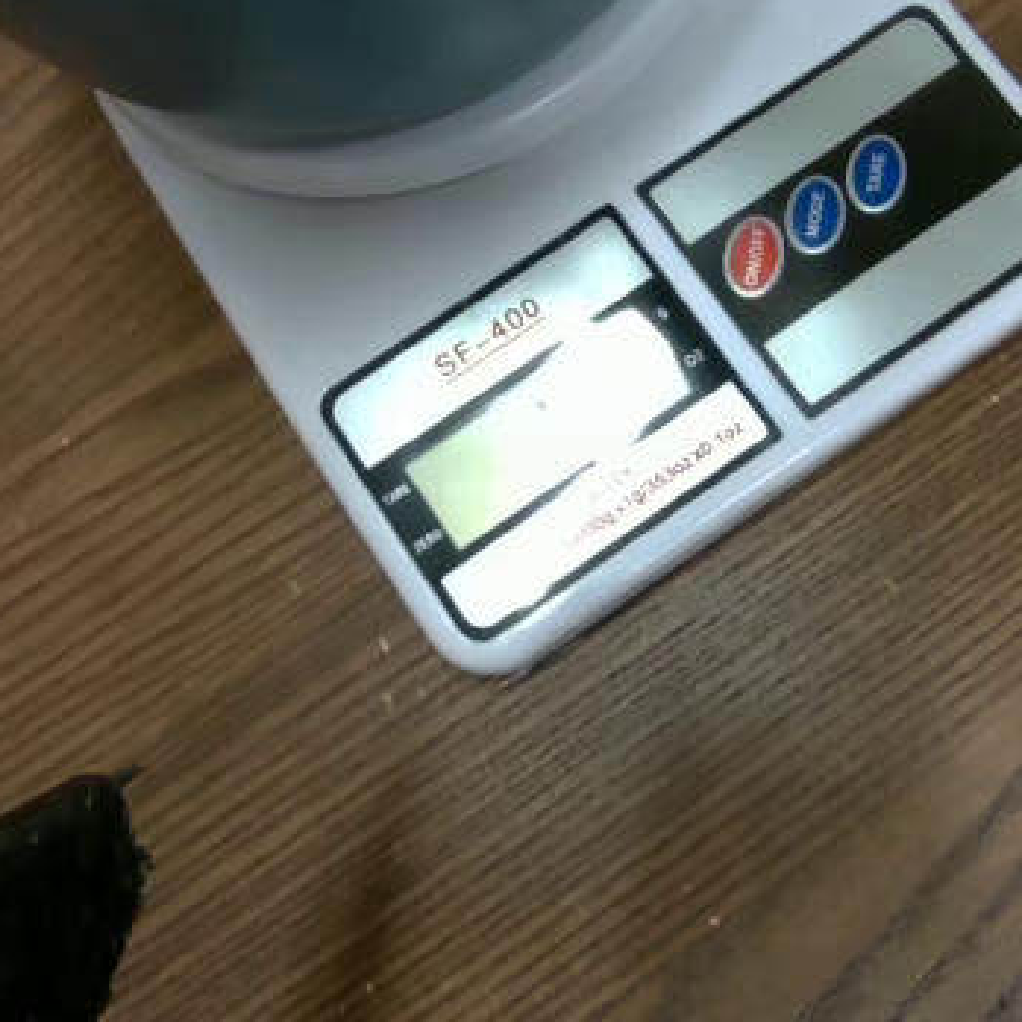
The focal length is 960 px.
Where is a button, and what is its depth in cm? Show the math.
Position in the image: (814, 218)
Opposite edges: (816, 177), (816, 254)
Size in pixels = 254 - 177 = 77 px
Physical size ~ 1.5 cm
Depth = focal length * physical size / size in pixels = 960 * 1.5 / 77 = 18.7 cm
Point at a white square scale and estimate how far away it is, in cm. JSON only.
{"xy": [547, 439], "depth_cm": 17.6}
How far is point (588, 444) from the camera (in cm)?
17.5
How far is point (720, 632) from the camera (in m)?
0.18
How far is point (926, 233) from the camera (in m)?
0.18
